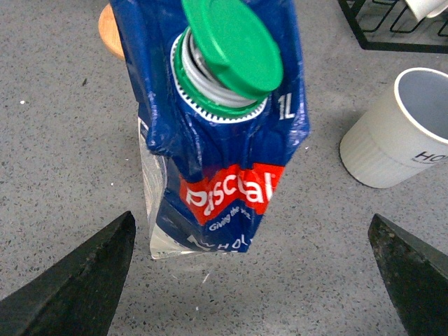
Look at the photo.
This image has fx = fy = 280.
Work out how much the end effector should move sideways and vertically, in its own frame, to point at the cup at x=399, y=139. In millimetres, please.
right by 134, down by 24
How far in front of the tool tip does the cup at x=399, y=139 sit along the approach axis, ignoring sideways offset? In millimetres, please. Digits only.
132
